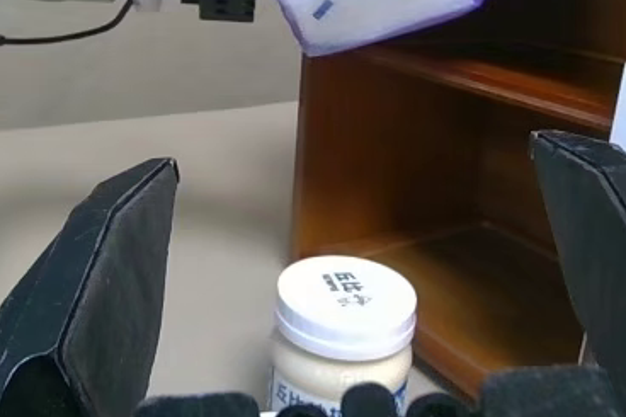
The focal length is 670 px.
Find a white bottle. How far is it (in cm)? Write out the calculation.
Location: (344, 308)
Endpoints: (277, 332), (409, 344)
Size in the image = √((409 − 277)² + (344 − 332)²) = 133 px
Actual size ≈ 4.9 cm
Distance = focal length × actual size ÷ size in the image = 670 × 4.9 ÷ 133 = 24.7 cm
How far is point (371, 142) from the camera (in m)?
0.44
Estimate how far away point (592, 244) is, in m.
0.09
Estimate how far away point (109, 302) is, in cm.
7.7
